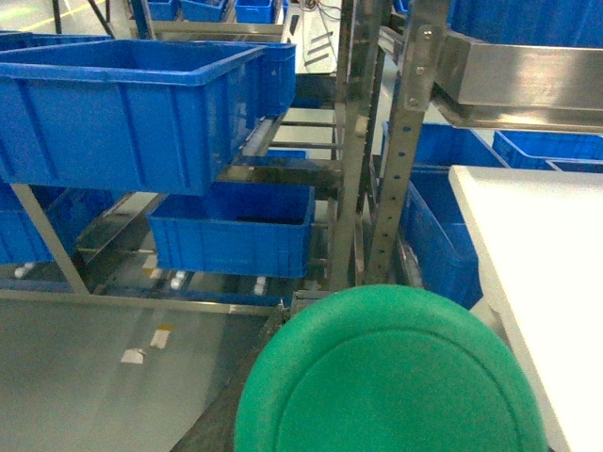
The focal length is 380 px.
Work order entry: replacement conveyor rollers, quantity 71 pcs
Query: Tell me the distance from the viewpoint to the spot at pixel (x=252, y=403). Answer in centimetres. Just the number.
Result: 6.9
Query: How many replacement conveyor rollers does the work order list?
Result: The work order lists 71 pcs.
Query: Which one is farther, camera-wise: the spot at pixel (x=354, y=155) or the green button at pixel (x=391, y=378)?
Result: spot at pixel (x=354, y=155)
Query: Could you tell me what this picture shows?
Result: A round green object sits close to the camera, in front of metal framing, several blue plastic bins and a pale flat surface on the right.
Query: How far from the camera would you say the spot at pixel (x=371, y=295) is? Answer in centimetres. Just the number.
Result: 7.1
Query: Is the gap between the camera and the spot at pixel (x=537, y=344) smaller than 70 centimeters?
Result: Yes
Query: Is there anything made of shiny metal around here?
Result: Yes, there is.
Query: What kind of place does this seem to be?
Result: It looks like an industrial work area with metal frames and a smooth grey floor.
